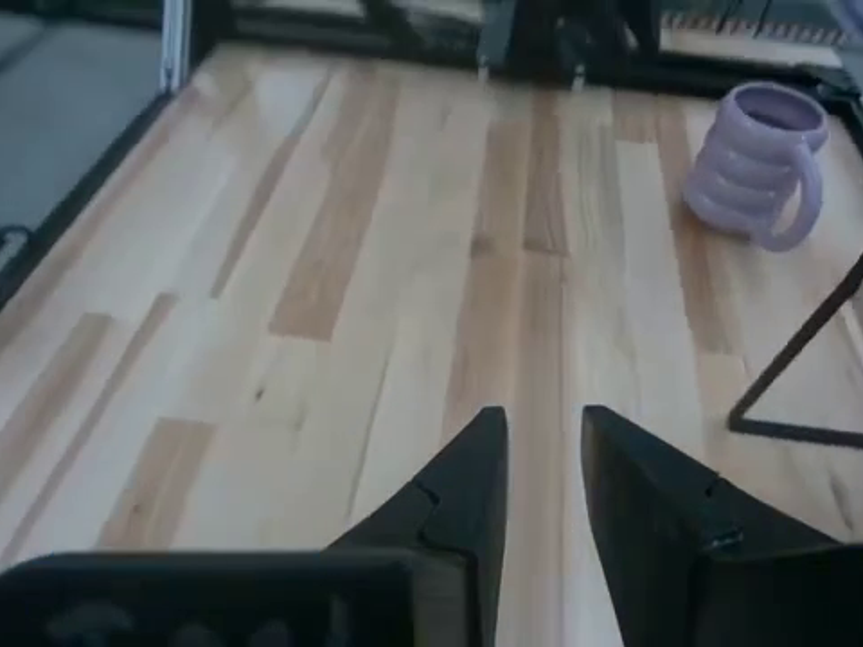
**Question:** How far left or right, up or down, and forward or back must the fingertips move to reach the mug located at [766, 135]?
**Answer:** Right 0.201 m; up 0.037 m; forward 0.370 m.

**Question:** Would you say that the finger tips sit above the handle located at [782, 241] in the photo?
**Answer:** No.

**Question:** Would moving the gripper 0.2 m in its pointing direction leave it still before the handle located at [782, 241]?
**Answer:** Yes.

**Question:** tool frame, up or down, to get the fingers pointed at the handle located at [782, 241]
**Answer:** Down.

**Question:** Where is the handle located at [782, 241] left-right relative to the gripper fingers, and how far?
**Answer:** Right 0.223 m.

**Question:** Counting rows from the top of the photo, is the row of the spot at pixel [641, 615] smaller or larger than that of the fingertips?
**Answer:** Larger.

